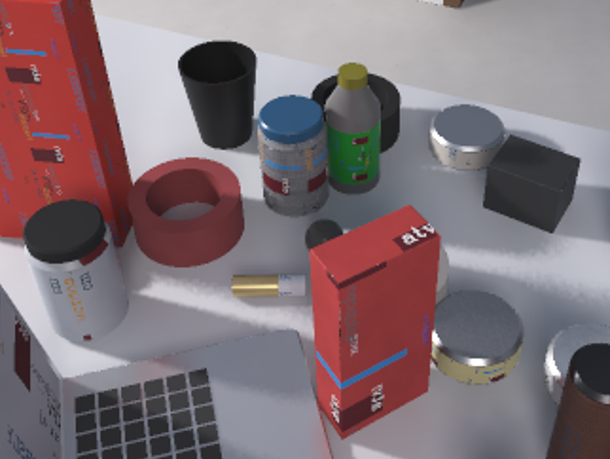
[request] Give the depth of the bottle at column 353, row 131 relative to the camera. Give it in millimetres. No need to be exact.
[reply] Roughly 900mm
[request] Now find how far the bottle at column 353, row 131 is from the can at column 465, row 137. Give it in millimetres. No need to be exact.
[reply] Roughly 146mm
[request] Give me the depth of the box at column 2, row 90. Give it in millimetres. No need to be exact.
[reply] Roughly 798mm
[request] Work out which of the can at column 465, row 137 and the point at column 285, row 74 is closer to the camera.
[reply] The can at column 465, row 137
